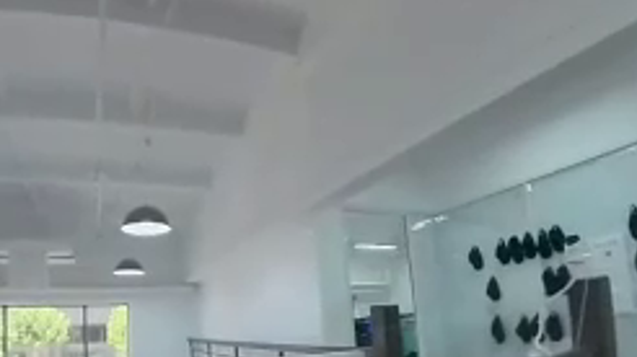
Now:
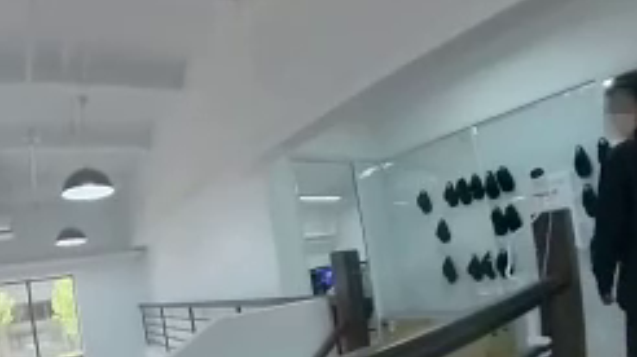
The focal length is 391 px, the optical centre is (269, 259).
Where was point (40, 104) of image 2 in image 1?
[109, 142]
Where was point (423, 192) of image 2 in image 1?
[475, 248]
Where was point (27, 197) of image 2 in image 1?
[91, 227]
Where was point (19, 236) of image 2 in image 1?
[80, 262]
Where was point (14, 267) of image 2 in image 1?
[73, 291]
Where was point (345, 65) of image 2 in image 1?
[393, 122]
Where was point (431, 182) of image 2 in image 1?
[483, 238]
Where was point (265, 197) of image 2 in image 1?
[314, 245]
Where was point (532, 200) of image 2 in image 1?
[580, 263]
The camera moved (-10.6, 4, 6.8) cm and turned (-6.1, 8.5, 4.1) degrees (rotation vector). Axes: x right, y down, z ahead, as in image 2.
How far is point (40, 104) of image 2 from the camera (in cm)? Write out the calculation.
Match in image 1: (109, 142)
Lens distortion: too large to triangulate
Depth ≈ 416.6 cm
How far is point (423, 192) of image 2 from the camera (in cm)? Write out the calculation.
Match in image 1: (475, 248)
Lens distortion: too large to triangulate
Depth ≈ 407.9 cm
